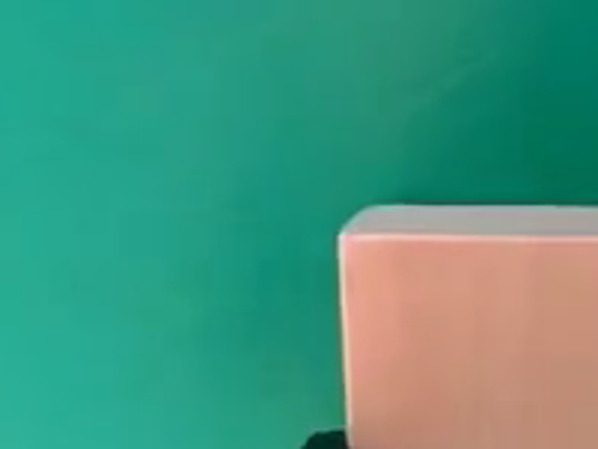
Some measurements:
Tell me which of the point at (212, 117) and the point at (456, 251) sits nearer to the lens. Tell me briefly.
The point at (456, 251), it seems.
Quick check: how far is the point at (260, 84) from the point at (212, 117)? Tell me briefly.
Just about 0.3 inches.
Give the 3D distance separating the point at (376, 141) and the point at (43, 298). Tell me briefly.
approx 1.8 inches
